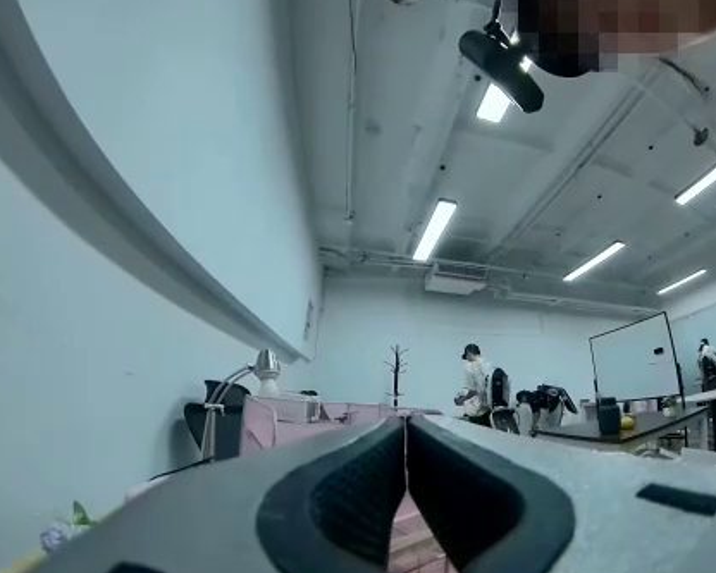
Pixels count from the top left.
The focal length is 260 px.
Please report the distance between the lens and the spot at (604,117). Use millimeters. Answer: The estimated depth of the spot at (604,117) from the camera is 1596 mm.
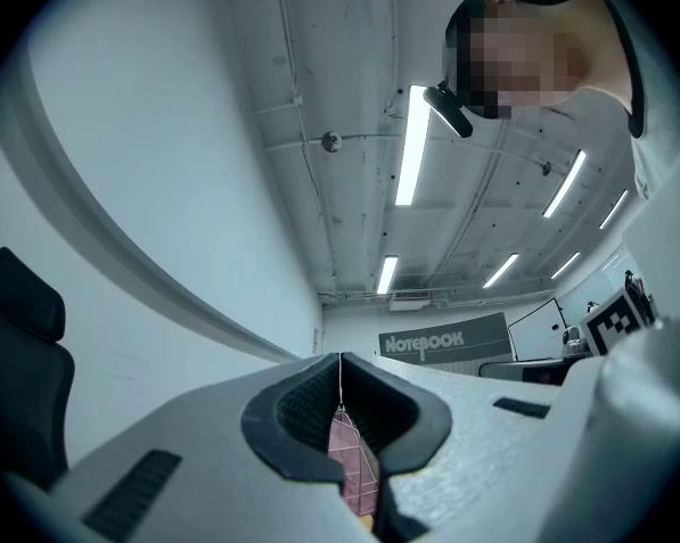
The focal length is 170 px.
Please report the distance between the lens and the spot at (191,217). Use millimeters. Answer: The estimated depth of the spot at (191,217) from the camera is 742 mm.
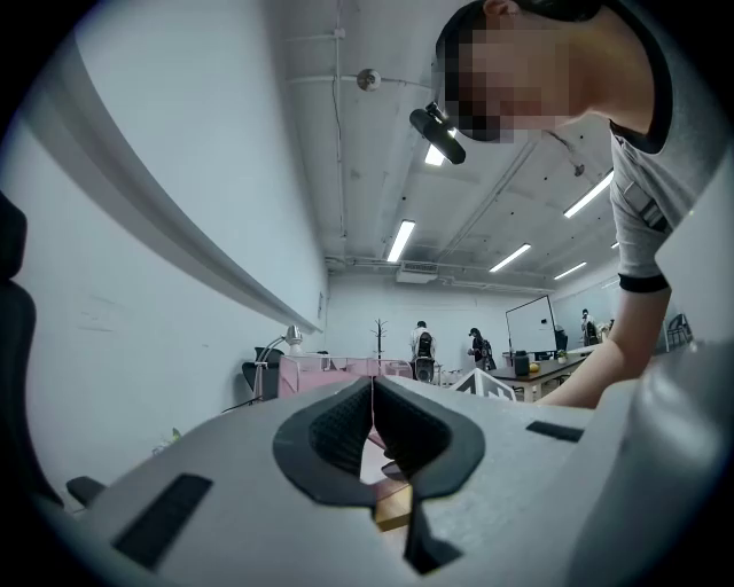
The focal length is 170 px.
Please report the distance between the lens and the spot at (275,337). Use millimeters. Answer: The estimated depth of the spot at (275,337) from the camera is 1785 mm.
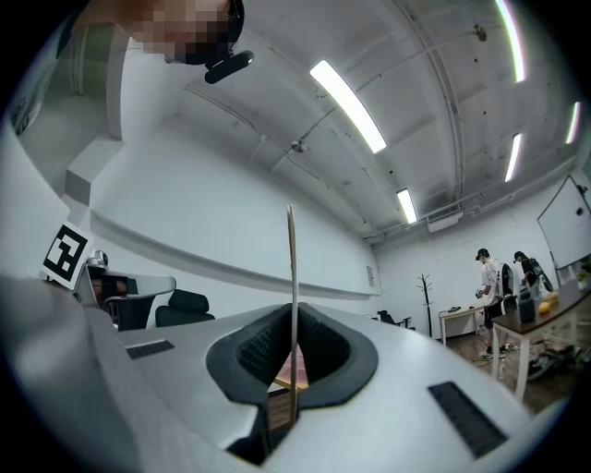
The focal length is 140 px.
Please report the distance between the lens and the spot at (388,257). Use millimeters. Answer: The estimated depth of the spot at (388,257) from the camera is 3890 mm.
